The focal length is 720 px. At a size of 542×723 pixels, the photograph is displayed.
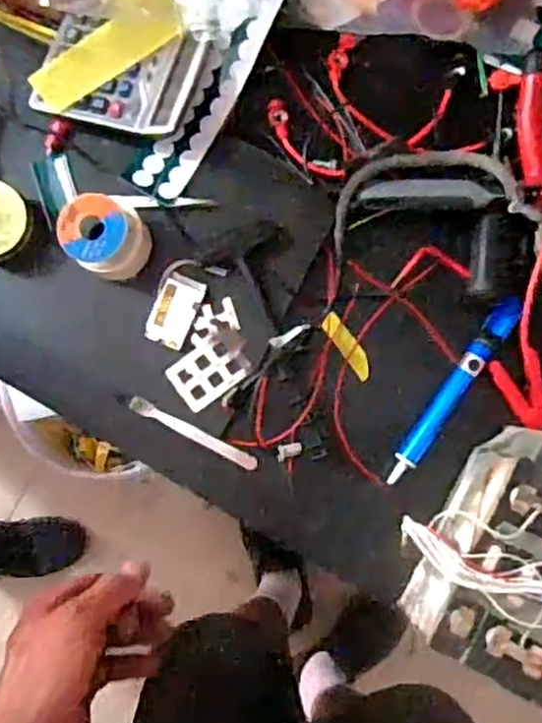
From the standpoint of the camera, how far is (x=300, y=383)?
606 millimetres

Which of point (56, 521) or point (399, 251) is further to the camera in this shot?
point (56, 521)

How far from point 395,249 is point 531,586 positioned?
0.947 feet

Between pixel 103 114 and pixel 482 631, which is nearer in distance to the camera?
pixel 482 631

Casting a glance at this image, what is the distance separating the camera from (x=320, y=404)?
613 mm

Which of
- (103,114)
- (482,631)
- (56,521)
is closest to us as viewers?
(482,631)

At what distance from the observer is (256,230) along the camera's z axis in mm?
609

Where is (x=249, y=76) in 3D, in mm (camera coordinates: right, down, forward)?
(-19, -250, 623)

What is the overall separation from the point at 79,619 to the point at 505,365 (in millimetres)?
388

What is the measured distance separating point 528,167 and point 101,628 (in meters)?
0.492

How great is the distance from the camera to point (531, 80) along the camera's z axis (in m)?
0.595

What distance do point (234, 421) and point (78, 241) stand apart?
194 mm

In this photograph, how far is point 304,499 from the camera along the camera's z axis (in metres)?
0.615

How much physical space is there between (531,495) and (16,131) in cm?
51.2

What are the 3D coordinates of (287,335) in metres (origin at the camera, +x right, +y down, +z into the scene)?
(0.014, -0.022, 0.594)

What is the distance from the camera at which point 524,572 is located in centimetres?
51.3

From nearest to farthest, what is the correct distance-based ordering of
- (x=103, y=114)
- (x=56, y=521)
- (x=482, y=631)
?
1. (x=482, y=631)
2. (x=103, y=114)
3. (x=56, y=521)

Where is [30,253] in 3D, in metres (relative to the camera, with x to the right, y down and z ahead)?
(-0.217, -0.097, 0.639)

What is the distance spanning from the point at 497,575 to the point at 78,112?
0.493 metres

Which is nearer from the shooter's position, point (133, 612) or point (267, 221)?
point (133, 612)

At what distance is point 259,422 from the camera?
23.67 inches

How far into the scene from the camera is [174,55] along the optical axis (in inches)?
23.95

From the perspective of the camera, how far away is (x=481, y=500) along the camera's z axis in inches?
21.33
